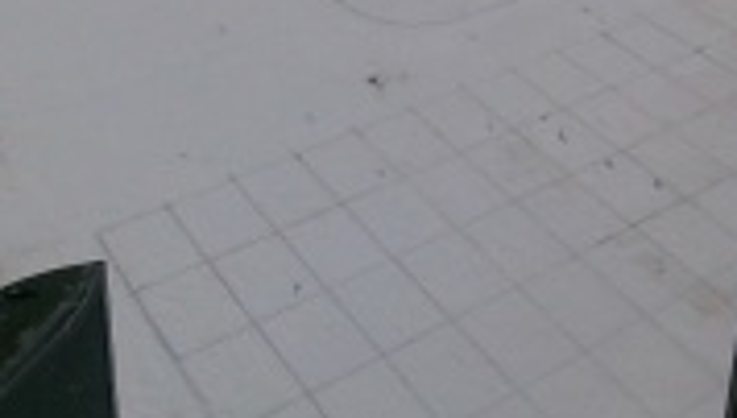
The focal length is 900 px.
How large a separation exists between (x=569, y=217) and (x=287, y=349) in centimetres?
8.5

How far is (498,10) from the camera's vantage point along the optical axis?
0.316 meters

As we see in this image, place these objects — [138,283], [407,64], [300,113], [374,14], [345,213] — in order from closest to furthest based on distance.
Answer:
[138,283] → [345,213] → [300,113] → [407,64] → [374,14]

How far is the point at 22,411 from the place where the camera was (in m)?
0.077

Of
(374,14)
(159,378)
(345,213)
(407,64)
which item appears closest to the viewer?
(159,378)

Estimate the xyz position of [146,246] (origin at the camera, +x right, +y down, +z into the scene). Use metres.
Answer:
(-0.056, 0.010, 0.225)

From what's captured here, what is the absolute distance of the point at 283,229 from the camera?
9.14 inches

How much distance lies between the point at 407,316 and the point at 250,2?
0.495ft

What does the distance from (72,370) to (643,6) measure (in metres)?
0.278

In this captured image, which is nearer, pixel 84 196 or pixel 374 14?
pixel 84 196

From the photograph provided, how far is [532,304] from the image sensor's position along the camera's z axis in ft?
0.708

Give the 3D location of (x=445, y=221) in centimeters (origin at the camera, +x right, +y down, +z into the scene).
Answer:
(2.0, 0.4, 23.6)

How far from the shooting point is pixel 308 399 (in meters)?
0.193

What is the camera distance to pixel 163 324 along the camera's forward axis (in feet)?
0.677

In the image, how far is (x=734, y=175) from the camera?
0.835ft

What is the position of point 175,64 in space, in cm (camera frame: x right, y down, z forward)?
(-6.1, -4.5, 28.6)

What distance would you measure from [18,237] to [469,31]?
0.528 feet

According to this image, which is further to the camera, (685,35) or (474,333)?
(685,35)

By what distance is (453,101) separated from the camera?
0.904 feet

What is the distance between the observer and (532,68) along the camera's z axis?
0.291m

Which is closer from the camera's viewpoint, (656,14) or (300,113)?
(300,113)

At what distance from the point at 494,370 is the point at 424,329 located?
1.9 centimetres

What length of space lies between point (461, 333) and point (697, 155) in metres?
0.099
